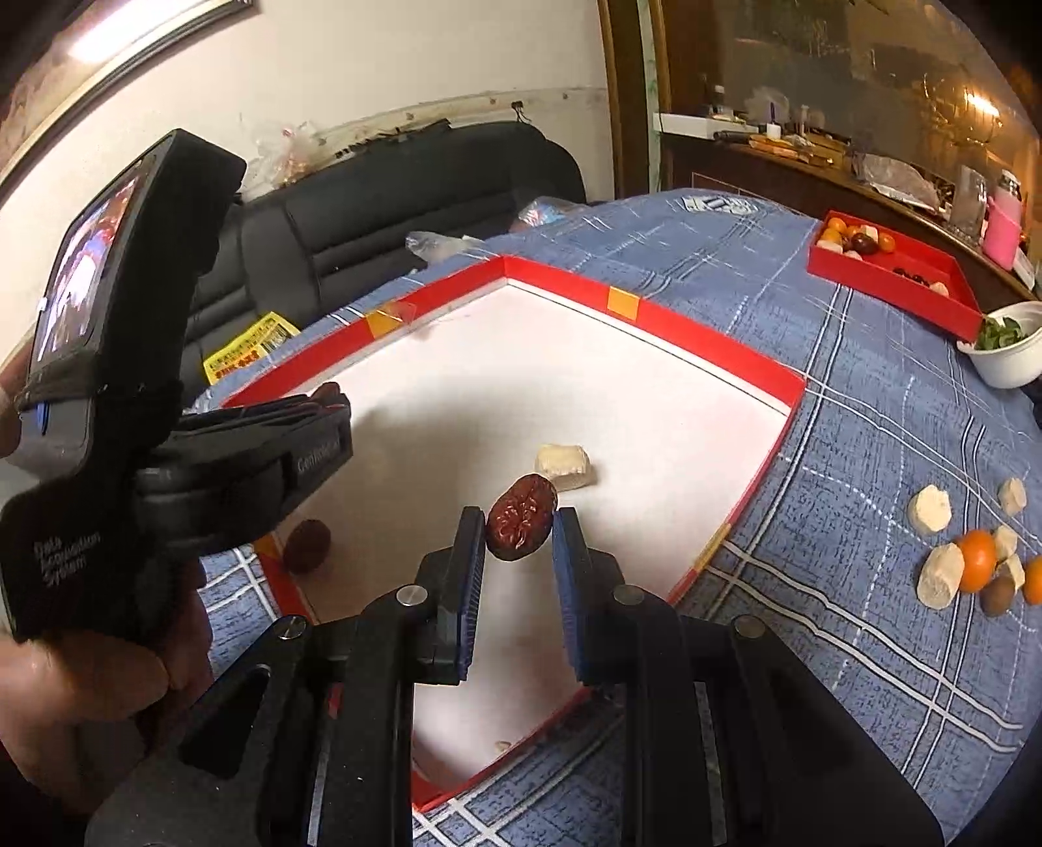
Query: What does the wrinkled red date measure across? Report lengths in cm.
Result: 1.9
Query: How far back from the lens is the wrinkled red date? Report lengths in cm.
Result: 10.9
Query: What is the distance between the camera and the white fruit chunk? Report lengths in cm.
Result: 15.9
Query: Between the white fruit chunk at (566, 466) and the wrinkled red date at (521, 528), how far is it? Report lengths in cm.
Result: 5.4
